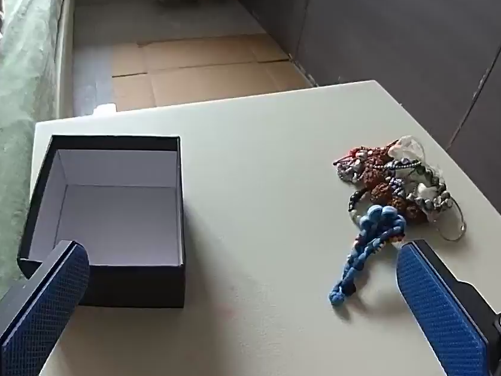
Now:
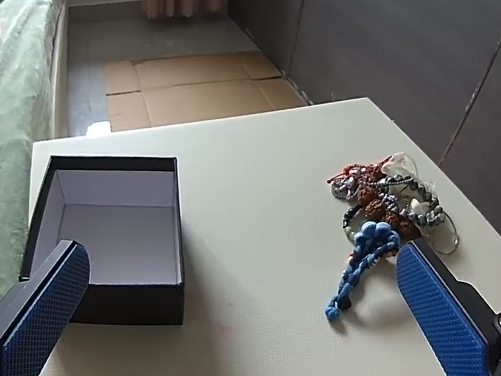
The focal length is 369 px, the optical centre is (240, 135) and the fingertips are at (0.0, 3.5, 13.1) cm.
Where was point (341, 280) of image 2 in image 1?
[346, 264]
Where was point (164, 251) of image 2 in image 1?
[166, 232]
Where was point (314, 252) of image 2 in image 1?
[319, 235]
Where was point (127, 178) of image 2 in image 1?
[129, 157]
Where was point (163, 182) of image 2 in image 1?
[165, 162]
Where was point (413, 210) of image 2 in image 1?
[420, 195]
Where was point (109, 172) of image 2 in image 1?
[111, 151]
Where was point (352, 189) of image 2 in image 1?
[359, 172]
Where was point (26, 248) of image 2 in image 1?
[25, 228]
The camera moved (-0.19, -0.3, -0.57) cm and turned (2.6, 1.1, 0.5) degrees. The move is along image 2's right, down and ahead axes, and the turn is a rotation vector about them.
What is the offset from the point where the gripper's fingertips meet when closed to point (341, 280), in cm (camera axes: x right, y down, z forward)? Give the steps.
Same point in image 1: (346, 264)
Lens distortion: too large to triangulate
Depth ≈ 27.2 cm
Right of the camera ≈ 8.1 cm
Down from the camera ≈ 11.6 cm
From the fingertips = (right, down, depth) − fingertips = (8.1, 11.6, 27.2) − (0.0, 3.5, 13.1) = (8.1, 8.1, 14.1) cm
Between the fingers? no
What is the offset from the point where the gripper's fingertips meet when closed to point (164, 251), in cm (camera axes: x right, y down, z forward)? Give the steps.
Same point in image 1: (166, 232)
Lens distortion: small
Corrected for the turn = (166, 232) rotated by (-2.6, -1.1, -0.5) degrees = (159, 251)
Shift in x = 159 − 164 = -5 px, too small to triangulate
Depth ≈ 27.6 cm
Right of the camera ≈ -5.9 cm
Down from the camera ≈ 9.2 cm
From the fingertips = (right, down, depth) − fingertips = (-5.9, 9.2, 27.6) − (0.0, 3.5, 13.1) = (-5.9, 5.7, 14.5) cm
Between the fingers? no
